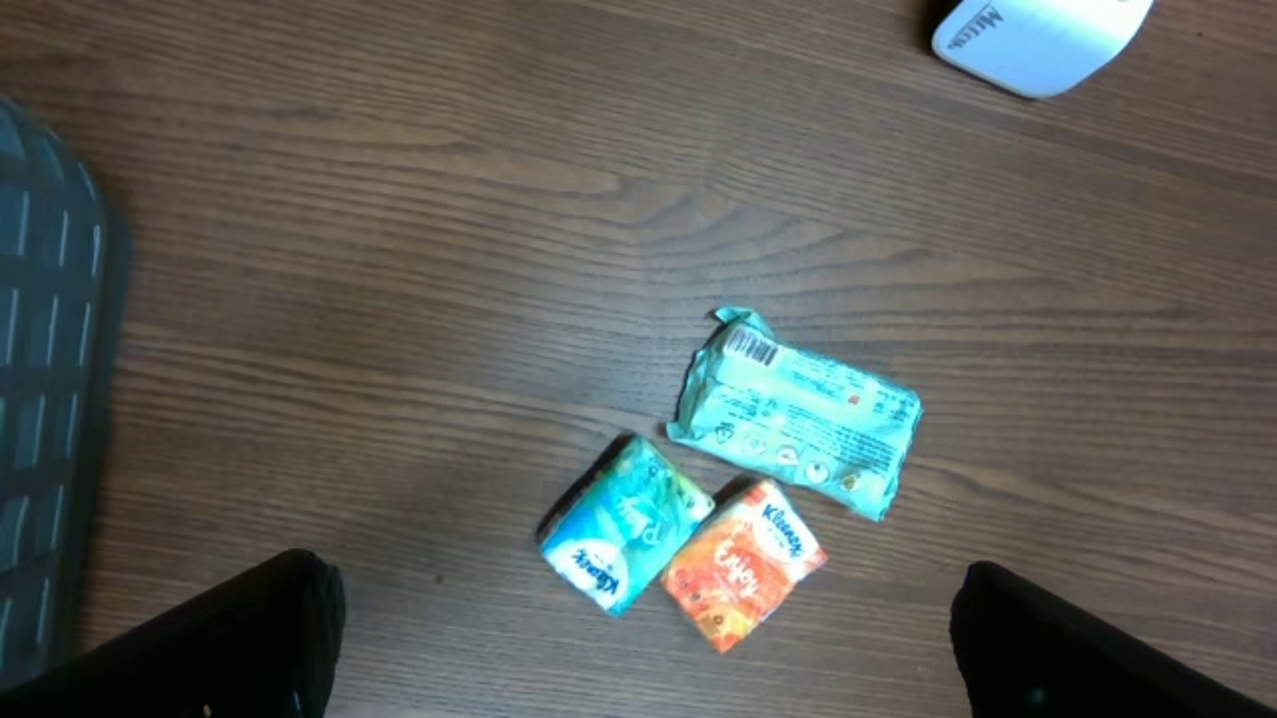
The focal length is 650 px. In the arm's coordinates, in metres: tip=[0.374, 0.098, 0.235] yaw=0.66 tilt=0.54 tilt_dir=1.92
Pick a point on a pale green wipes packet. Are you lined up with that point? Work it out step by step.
Pale green wipes packet: at (787, 411)
Going straight down, the gripper lands at: (553, 450)
Gap right in the image ~ 0.116 m
Gap up in the image ~ 0.021 m
Image right, in the arm's axes = (cos(yaw), sin(yaw)) = (cos(0.66), sin(0.66)) = (0.790, 0.613)
Image up, in the arm's axes = (-sin(yaw), cos(yaw)) = (-0.613, 0.790)
Move = gap right * image right + gap up * image up = 0.116 * (0.790, 0.613) + 0.021 * (-0.613, 0.790) = (0.079, 0.088) m
Goal = tip + move = (0.374, 0.098) + (0.079, 0.088) = (0.453, 0.186) m
Length of the move = sqrt(0.079**2 + 0.088**2) = 0.118 m
Lined up (within 0.02 m)? 0.118 >= 0.02, so no
